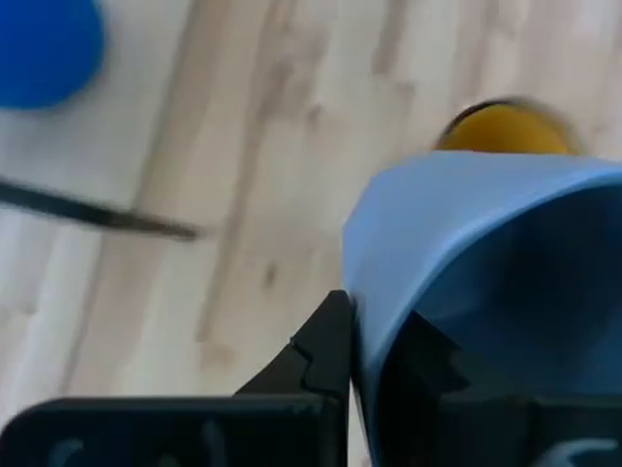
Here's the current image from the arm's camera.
The distance from the camera to point [178, 23] is 14.3 inches.
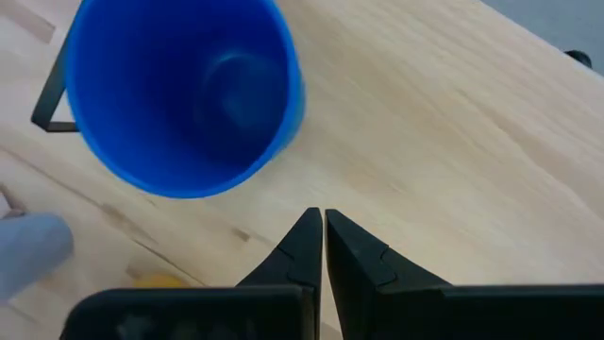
The distance from the camera to point [572, 221] is 7.6 inches.
